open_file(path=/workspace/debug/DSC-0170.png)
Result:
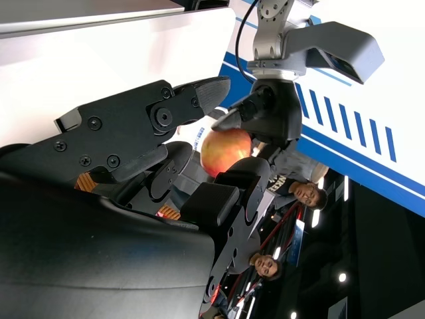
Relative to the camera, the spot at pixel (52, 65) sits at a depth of 0.234 metres.
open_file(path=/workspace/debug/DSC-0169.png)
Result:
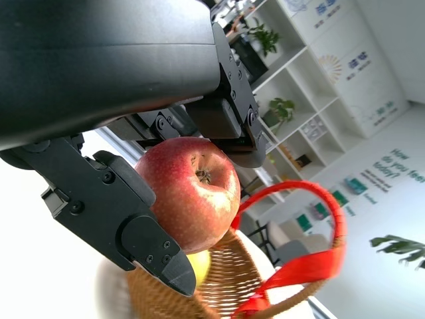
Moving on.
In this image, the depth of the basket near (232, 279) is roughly 0.355 metres.
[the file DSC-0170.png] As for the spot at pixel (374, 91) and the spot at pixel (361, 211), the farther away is the spot at pixel (361, 211).
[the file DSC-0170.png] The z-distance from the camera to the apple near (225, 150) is 0.308 metres.
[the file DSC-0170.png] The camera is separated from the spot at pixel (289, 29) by 0.314 metres.
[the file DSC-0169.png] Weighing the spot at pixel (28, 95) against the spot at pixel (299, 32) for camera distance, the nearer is the spot at pixel (28, 95).
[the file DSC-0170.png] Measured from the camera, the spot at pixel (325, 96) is 1.064 metres away.
